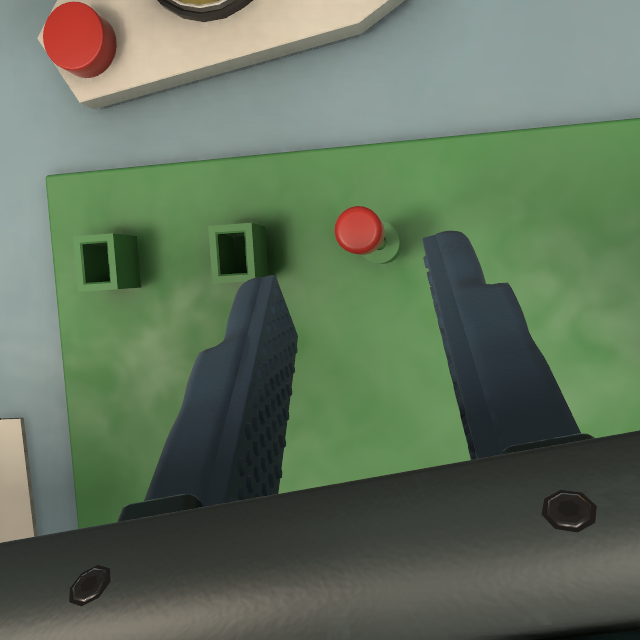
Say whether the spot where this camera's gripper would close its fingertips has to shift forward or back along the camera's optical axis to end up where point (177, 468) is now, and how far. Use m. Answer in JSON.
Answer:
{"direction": "back", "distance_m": 0.055}

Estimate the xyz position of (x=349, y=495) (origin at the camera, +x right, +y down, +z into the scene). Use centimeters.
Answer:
(0.3, 1.9, 6.5)

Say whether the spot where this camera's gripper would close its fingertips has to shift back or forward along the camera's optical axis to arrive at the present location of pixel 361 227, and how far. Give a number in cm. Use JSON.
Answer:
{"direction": "forward", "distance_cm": 2.1}

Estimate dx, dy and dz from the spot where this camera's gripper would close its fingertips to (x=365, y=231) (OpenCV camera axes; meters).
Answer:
(0.004, -0.018, 0.021)

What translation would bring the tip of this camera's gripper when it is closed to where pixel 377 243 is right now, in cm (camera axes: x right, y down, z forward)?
(0.7, -1.5, 2.3)

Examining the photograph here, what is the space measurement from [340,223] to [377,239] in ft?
0.038

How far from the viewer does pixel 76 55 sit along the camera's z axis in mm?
289

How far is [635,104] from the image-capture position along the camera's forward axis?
0.279 metres

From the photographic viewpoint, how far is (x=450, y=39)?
11.40 inches

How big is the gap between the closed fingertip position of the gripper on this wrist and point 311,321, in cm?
15.3

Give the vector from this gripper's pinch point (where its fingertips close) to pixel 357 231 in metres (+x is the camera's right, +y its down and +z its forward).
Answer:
(0.002, -0.018, 0.021)

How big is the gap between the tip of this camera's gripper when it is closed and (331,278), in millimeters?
150

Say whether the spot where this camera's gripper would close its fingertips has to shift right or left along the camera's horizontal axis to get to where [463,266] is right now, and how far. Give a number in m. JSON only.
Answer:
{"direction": "right", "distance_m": 0.021}

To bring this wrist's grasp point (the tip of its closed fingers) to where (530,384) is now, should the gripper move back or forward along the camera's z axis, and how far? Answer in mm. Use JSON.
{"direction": "back", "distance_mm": 62}

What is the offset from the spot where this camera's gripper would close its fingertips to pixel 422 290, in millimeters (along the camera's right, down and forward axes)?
(41, -7, 142)

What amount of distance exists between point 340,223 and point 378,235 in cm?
1.2

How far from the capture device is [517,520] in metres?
0.057

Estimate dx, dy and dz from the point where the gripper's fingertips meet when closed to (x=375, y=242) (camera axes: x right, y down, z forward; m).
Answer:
(0.007, -0.015, 0.021)

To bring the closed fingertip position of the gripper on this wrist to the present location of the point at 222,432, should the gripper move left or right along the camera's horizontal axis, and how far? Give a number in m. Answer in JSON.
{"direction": "left", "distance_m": 0.026}
